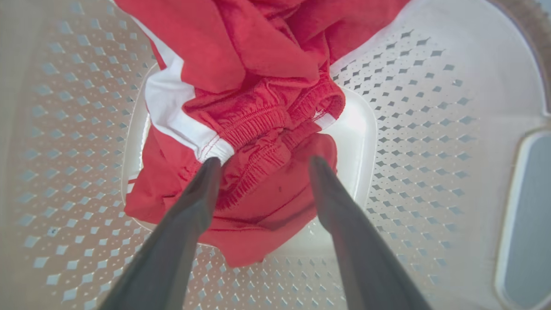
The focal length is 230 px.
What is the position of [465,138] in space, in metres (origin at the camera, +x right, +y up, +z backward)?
(0.137, 0.012, -0.164)

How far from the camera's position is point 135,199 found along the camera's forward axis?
18.5cm

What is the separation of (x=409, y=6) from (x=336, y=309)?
22.2 centimetres

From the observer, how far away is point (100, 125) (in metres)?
0.179

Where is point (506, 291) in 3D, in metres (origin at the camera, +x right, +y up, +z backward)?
(0.131, -0.078, -0.126)

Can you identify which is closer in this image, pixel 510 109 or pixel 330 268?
pixel 510 109

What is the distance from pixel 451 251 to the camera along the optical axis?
0.528 feet

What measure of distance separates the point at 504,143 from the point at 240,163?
170 millimetres

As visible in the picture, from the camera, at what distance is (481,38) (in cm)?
13.1

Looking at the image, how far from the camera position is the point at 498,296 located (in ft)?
0.421

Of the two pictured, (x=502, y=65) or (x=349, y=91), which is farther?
(x=349, y=91)

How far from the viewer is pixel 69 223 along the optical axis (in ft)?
0.500

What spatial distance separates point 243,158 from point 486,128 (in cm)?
16.5

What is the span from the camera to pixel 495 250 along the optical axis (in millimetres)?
137

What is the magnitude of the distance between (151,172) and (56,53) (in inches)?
3.79

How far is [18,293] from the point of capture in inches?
4.13

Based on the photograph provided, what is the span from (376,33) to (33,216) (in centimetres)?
25.3

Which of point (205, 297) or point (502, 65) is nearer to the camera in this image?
point (502, 65)

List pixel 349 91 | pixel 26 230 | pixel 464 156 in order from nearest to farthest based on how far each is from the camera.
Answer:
1. pixel 26 230
2. pixel 464 156
3. pixel 349 91

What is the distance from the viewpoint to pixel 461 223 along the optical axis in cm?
16.0

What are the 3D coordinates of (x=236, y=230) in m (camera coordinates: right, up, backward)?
(-0.029, -0.056, -0.170)

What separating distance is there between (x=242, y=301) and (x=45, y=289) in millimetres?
130

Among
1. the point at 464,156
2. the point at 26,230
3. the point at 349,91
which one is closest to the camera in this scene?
the point at 26,230
